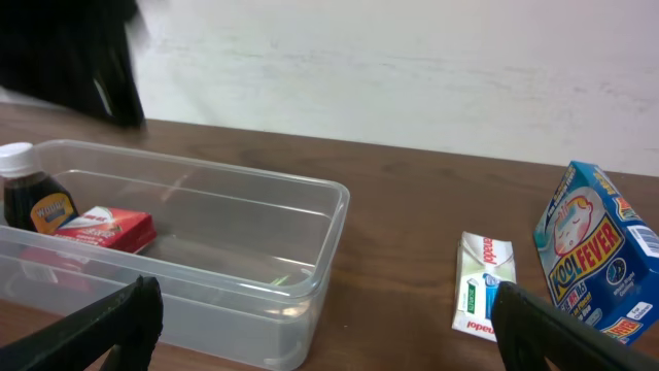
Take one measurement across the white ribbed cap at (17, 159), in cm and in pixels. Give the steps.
Physical size: about 2.8 cm
Edges: (15, 143), (21, 176)
Size in pixels = sqrt((21 - 15)^2 + (176 - 143)^2) = 34 px
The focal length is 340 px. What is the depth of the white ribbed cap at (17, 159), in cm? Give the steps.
Depth = focal length * physical size / size in pixels = 340 * 2.8 / 34 = 28.0 cm
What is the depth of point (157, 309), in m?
0.094
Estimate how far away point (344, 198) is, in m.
0.283
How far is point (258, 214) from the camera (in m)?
0.329
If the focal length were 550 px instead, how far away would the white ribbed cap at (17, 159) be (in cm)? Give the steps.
Depth = focal length * physical size / size in pixels = 550 * 2.8 / 34 = 45.3 cm
